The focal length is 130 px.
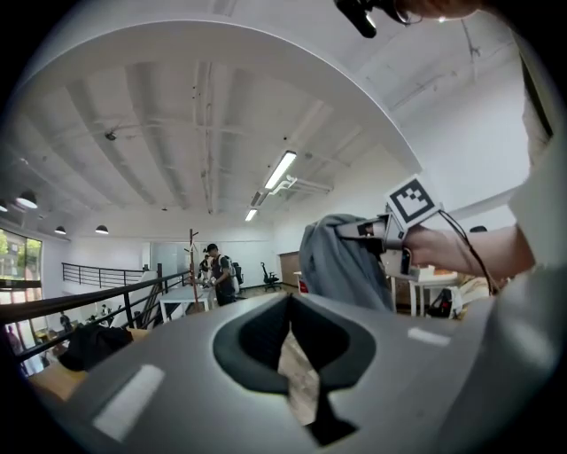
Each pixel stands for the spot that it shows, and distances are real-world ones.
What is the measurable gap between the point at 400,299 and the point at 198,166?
534.6 cm

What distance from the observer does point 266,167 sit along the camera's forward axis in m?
3.283

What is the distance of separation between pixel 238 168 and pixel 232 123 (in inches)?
53.31

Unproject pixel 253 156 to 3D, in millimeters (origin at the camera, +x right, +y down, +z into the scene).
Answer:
(-778, -1612, 2874)

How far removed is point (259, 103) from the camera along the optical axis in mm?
1662

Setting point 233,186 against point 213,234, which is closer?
point 233,186

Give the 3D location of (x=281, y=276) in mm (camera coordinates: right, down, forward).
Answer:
(-265, 2304, 5827)

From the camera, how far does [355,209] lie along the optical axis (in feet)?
9.377

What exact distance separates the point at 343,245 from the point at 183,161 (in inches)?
155.44

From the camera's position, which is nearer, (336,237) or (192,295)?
(336,237)

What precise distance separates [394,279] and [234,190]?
4.934 m

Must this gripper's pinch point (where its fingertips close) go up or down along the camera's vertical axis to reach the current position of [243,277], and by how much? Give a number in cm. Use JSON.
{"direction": "down", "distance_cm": 218.6}

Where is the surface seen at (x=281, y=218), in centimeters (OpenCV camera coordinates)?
(-25.5, -30.0, 580.5)

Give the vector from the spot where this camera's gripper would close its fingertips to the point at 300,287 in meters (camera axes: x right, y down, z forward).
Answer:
(0.447, 2.031, 4.103)

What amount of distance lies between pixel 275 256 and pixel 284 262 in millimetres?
729

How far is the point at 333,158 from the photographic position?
279.9 centimetres

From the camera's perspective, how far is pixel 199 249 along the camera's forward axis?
16.862 ft

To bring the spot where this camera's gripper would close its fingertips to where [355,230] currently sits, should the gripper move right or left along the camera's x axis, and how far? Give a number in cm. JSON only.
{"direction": "right", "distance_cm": 12.4}

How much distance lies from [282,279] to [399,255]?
239.57 inches

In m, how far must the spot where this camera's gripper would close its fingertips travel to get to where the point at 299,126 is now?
2.721

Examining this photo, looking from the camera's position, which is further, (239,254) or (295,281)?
(239,254)

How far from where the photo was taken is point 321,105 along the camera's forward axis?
62.45 inches

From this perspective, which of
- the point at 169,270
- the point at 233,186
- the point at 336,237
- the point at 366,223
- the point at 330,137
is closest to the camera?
the point at 366,223

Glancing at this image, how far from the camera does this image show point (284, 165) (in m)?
2.384

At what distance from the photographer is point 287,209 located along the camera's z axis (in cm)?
538.3

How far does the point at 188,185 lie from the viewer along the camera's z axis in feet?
11.974

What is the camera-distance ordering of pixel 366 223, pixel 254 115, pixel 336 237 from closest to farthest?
1. pixel 366 223
2. pixel 336 237
3. pixel 254 115
